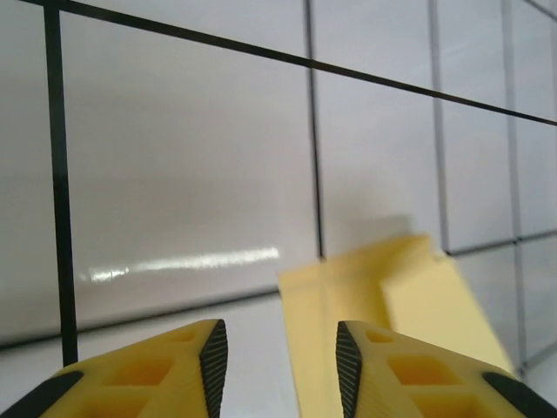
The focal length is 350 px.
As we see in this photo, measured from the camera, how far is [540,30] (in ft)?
0.98

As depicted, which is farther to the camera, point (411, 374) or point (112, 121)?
point (112, 121)

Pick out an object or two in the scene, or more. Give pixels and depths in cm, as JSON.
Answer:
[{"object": "folded paper", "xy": [392, 288], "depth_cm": 17.7}]

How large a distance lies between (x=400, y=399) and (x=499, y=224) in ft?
0.80

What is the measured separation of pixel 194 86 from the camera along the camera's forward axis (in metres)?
0.13

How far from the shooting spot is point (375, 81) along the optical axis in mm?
181

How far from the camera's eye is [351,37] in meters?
0.17

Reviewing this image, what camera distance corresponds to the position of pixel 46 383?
60 millimetres

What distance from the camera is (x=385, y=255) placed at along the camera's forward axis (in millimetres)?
181

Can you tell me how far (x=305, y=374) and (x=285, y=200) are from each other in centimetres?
7.7

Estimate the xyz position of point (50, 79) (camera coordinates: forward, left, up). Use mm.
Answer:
(102, 68, 39)

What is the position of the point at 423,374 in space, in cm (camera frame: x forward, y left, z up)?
(6.9, -3.0, -3.3)

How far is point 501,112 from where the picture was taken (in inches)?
10.17

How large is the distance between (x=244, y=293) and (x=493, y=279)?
0.657ft

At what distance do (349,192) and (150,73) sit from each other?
0.332 feet

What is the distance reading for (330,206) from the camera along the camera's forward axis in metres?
0.16

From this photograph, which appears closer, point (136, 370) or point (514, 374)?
point (136, 370)
